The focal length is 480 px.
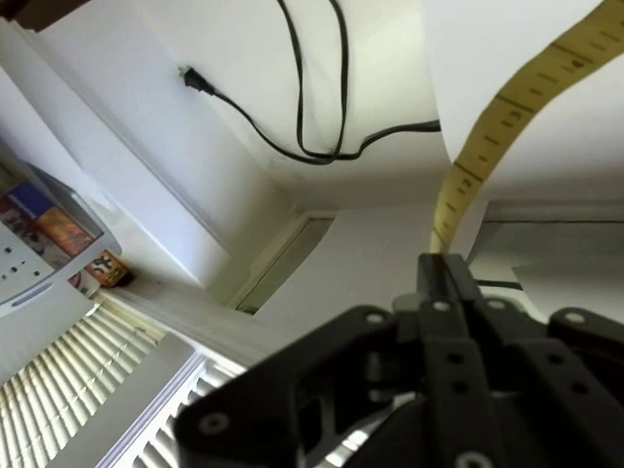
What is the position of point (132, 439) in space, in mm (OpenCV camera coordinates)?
(-227, 262, 628)

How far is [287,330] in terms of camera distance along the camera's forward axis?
58.5 cm

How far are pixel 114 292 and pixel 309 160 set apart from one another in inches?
23.84

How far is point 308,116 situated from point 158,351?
1.410 feet

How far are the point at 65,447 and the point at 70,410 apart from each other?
0.14 metres

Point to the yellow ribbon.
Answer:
(493, 133)

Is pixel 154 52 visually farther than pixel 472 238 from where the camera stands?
Yes

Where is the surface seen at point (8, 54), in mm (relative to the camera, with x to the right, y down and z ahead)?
(-342, -204, 572)

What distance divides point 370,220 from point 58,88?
1.375 feet

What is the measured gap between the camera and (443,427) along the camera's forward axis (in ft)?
0.24

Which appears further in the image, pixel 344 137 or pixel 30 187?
pixel 30 187

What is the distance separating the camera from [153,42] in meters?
0.69

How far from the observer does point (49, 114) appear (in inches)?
23.24

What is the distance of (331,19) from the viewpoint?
464mm

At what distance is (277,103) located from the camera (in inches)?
24.80

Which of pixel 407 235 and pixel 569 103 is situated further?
pixel 407 235

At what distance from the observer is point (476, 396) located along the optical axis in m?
0.08

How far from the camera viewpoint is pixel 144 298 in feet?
3.02
